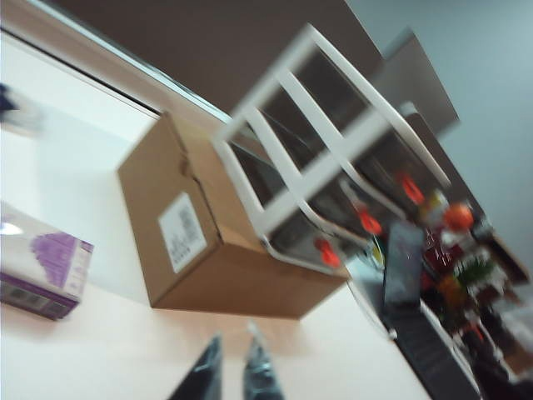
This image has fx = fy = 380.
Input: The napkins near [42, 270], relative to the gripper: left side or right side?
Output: Left.
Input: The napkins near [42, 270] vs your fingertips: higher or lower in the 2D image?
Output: In the 2D image, the napkins near [42, 270] appears higher than the fingertips.
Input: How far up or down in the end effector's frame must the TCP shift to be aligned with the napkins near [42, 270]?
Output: Shift 69 millimetres down.
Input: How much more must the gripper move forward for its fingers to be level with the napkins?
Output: The napkins are 115 millimetres ahead.
